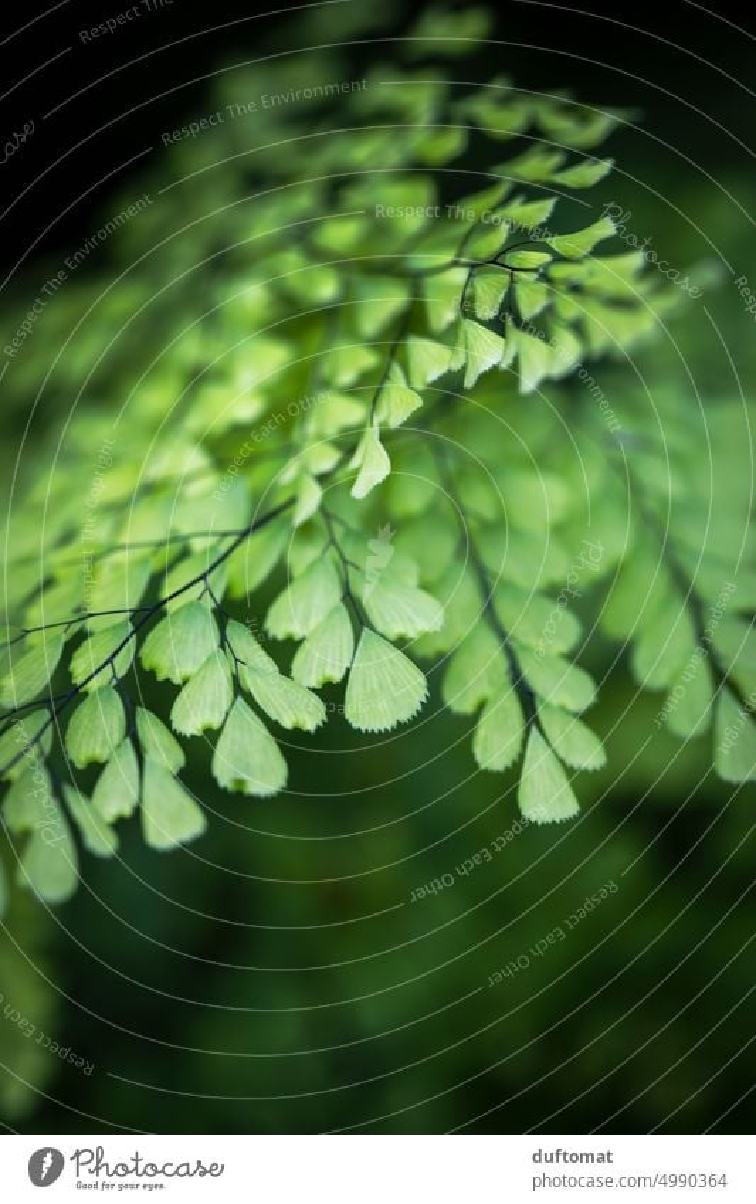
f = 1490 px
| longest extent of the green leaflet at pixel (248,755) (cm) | 1.2 |
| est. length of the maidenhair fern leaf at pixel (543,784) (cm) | 1.3 |
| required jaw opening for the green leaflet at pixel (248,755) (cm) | 0.9 |
